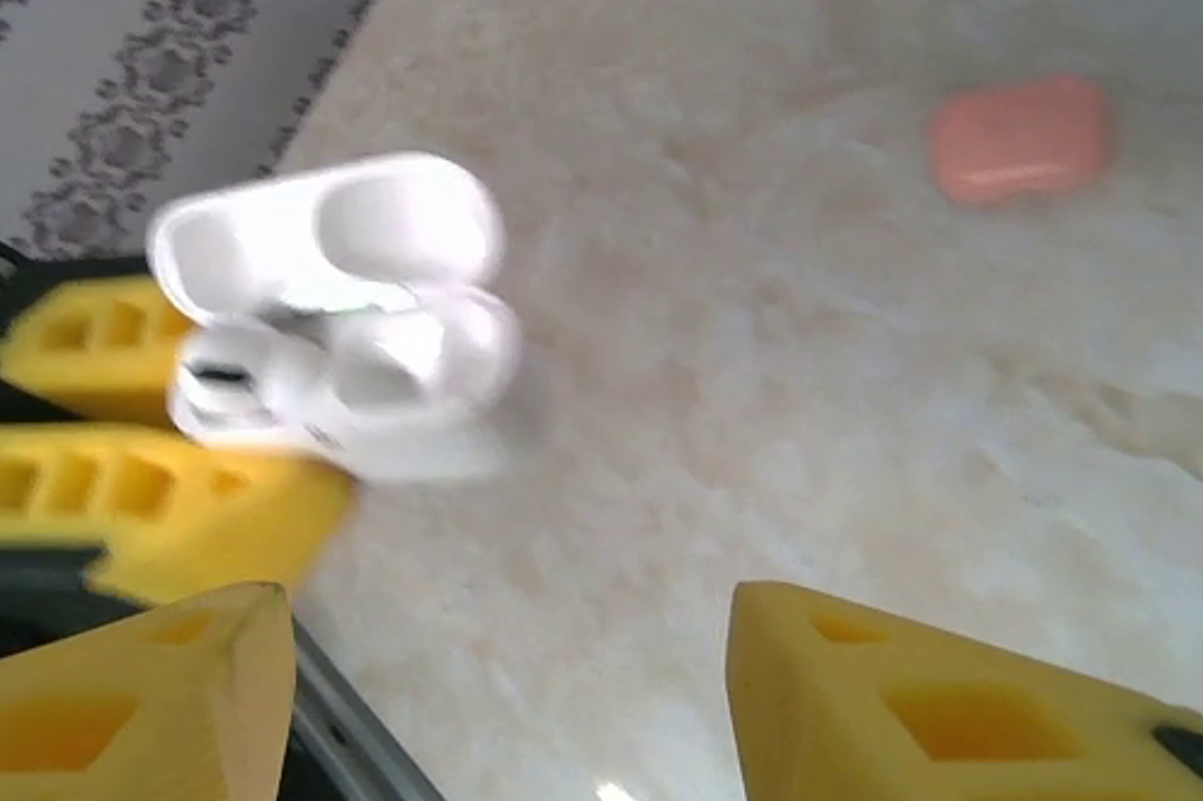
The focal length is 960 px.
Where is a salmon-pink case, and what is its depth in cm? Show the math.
Pixel: (1022, 137)
Edge pixels: (1012, 82), (1029, 195)
Span in pixels = sqrt((1029 - 1012)**2 + (195 - 82)**2) = 114 px
Real span ~ 4.5 cm
Distance = focal length * real span / span in pixels = 960 * 4.5 / 114 = 37.9 cm
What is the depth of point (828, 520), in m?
0.36
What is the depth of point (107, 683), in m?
0.07
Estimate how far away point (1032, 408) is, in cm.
33.6
